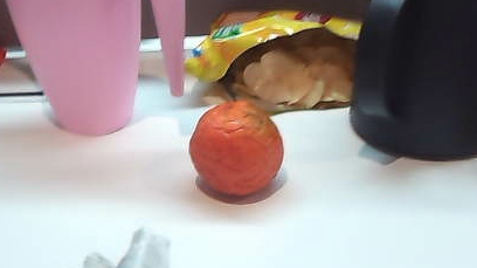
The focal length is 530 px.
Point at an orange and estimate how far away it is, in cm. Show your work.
Position in the image: (237, 149)
Edges: (220, 104), (253, 195)
Size in pixels = √((253 - 220)² + (195 - 104)²) = 97 px
True size ≈ 7.4 cm
Depth = focal length · true size / size in pixels = 530 · 7.4 / 97 = 40.4 cm
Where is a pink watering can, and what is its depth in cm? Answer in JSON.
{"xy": [85, 20], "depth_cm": 48.1}
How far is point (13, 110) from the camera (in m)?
0.64
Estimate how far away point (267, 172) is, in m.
0.41
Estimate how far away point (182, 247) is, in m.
0.38
